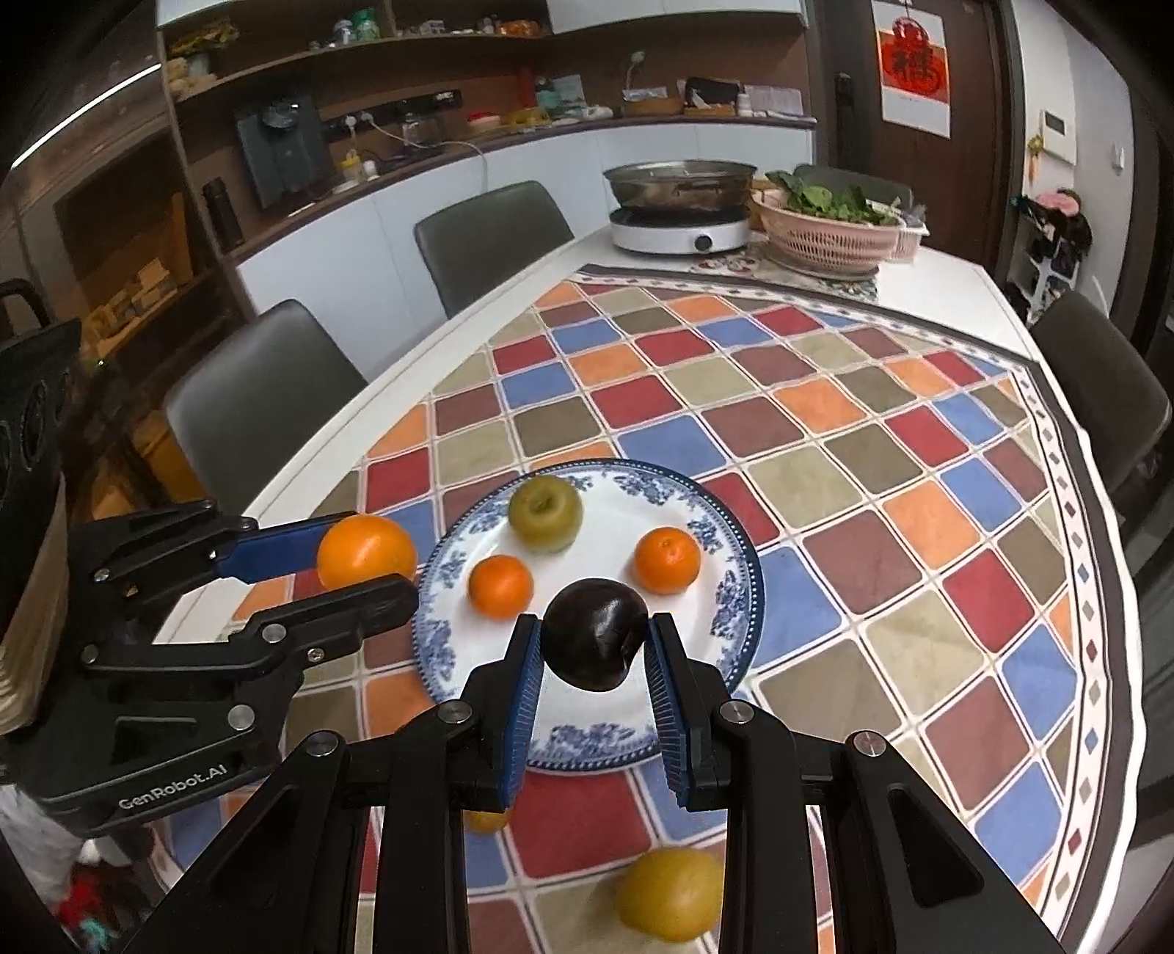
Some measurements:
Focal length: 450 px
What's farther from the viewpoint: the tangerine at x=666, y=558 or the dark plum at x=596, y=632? The tangerine
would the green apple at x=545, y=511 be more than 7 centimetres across No
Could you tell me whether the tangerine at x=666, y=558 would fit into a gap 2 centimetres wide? No
